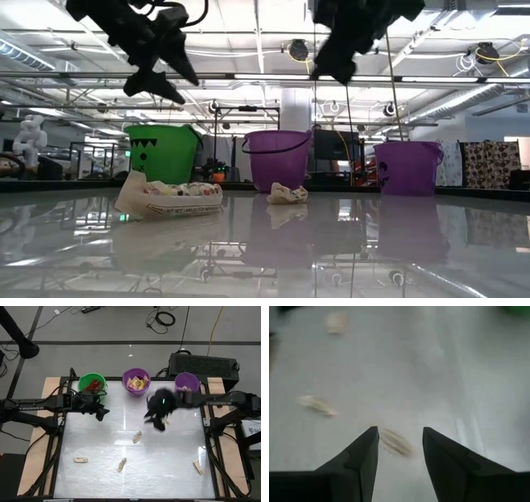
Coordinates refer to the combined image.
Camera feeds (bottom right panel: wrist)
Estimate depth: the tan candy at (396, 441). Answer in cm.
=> Approximately 30.2 centimetres.
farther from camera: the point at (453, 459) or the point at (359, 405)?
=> That's the point at (359, 405).
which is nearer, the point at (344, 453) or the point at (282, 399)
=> It looks like the point at (344, 453) is nearer.
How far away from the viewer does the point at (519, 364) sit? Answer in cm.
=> 31.5 centimetres, roughly.
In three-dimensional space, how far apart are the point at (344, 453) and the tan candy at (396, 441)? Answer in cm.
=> Close to 23.8 centimetres.
